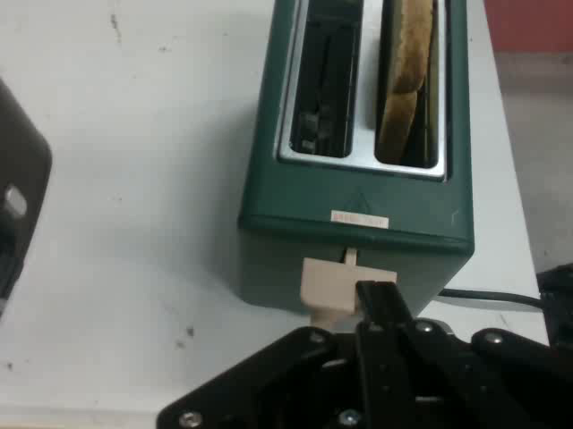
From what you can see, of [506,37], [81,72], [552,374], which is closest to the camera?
[552,374]

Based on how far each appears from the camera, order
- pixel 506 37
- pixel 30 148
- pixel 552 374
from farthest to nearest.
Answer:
pixel 506 37 > pixel 30 148 > pixel 552 374

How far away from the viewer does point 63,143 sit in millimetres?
486

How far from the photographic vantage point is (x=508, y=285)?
0.450m

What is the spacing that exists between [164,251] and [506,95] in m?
1.182

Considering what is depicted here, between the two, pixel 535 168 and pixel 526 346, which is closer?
pixel 526 346

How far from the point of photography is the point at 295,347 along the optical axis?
0.132 meters

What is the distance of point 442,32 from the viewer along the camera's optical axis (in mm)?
341

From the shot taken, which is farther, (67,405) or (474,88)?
(474,88)

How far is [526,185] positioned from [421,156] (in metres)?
1.063

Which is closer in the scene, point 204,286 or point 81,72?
point 204,286

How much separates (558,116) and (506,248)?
1059mm

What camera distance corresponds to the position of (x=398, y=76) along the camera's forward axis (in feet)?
0.941

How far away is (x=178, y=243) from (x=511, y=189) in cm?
29.7

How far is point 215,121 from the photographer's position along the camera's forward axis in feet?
1.652

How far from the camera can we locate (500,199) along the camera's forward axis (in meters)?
0.483

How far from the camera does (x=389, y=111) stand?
0.305 metres

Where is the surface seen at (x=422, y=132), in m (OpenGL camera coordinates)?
(0.083, 0.050, -0.334)

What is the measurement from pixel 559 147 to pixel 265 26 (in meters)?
1.029

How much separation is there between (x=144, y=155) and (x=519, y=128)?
111.8 cm

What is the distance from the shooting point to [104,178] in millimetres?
474

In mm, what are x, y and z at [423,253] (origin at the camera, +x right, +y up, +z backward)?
(73, -21, -289)

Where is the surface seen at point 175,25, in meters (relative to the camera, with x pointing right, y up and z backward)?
(-0.112, 0.190, -0.549)
